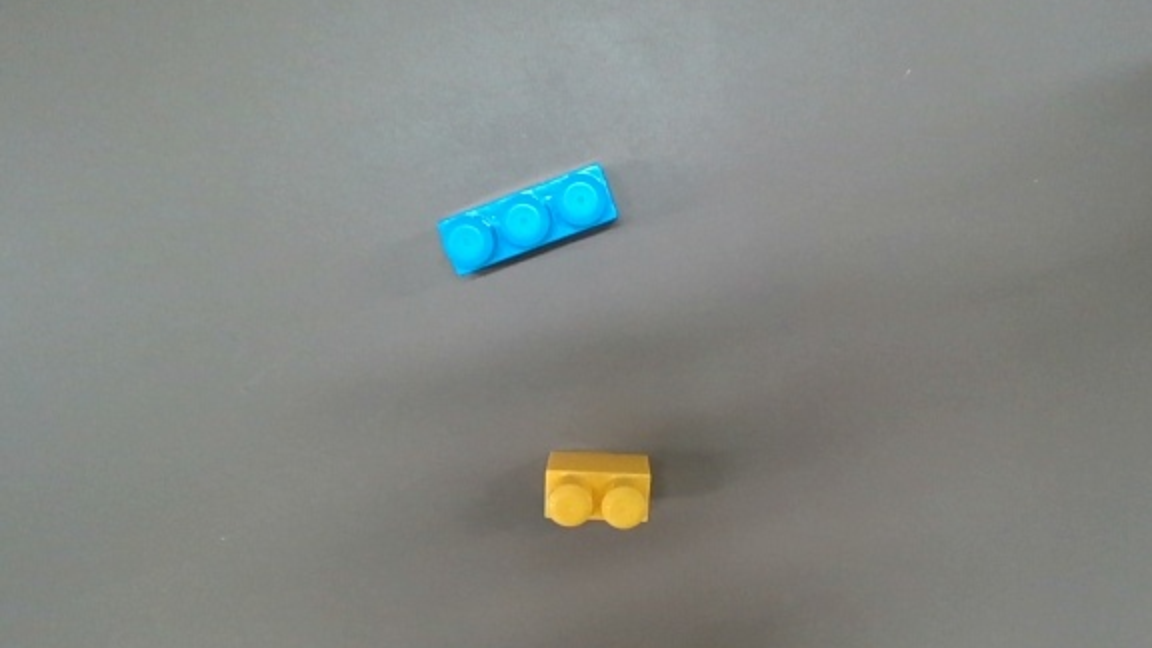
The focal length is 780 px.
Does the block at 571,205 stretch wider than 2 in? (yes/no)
no
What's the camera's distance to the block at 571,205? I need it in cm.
It's about 40.5 cm away.
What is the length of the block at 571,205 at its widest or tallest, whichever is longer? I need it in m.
Estimated 0.093 m.
